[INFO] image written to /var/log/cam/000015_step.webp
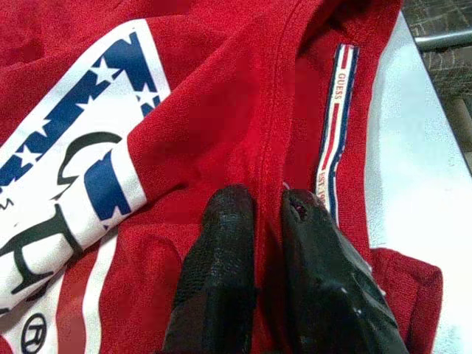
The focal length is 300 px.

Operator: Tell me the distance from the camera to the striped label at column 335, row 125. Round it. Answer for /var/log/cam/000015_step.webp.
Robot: approximately 12cm
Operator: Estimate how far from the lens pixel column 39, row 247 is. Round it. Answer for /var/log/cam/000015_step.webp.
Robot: approximately 11cm
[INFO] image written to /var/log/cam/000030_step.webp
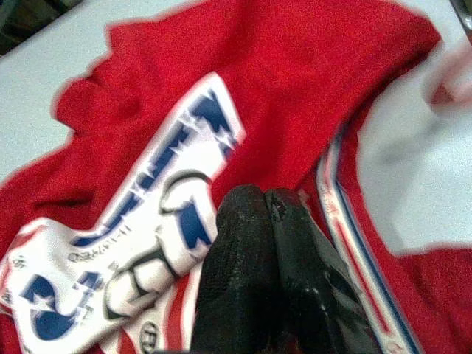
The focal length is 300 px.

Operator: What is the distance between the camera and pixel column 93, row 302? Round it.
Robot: approximately 16cm
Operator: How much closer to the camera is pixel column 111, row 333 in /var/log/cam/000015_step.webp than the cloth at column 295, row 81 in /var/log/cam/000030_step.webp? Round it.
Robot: 6cm
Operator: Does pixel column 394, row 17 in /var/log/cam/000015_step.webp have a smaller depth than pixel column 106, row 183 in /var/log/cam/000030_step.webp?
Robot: yes
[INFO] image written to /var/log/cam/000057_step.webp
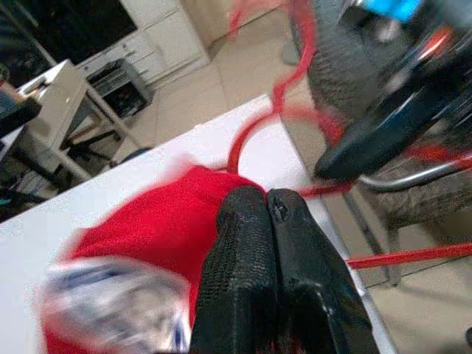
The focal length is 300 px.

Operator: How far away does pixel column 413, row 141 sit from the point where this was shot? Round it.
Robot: approximately 15cm
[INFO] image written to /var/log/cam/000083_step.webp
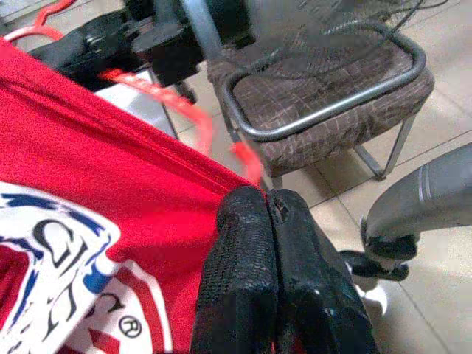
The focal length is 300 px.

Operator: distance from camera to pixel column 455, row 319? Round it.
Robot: approximately 75cm
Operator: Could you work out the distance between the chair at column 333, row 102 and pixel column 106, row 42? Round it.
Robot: approximately 52cm
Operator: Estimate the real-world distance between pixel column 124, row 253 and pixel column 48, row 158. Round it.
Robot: approximately 5cm
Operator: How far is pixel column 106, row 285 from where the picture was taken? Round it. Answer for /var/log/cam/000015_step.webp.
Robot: approximately 11cm
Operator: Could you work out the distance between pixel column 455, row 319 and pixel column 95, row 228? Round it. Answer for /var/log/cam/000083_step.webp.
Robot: approximately 93cm
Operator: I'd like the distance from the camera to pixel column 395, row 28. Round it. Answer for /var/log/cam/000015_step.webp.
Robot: approximately 14cm
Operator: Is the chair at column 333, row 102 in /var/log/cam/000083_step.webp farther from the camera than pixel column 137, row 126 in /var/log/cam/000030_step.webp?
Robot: yes
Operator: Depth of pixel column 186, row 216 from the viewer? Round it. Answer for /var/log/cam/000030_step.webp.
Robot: approximately 14cm
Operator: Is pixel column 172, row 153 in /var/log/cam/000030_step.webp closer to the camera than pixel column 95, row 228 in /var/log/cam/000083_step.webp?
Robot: no
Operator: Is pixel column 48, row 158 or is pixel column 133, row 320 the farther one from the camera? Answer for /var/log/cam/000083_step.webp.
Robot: pixel column 133, row 320
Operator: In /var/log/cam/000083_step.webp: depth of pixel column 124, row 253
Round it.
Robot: approximately 14cm
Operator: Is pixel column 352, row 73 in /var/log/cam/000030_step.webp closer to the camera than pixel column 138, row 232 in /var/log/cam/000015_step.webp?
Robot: no
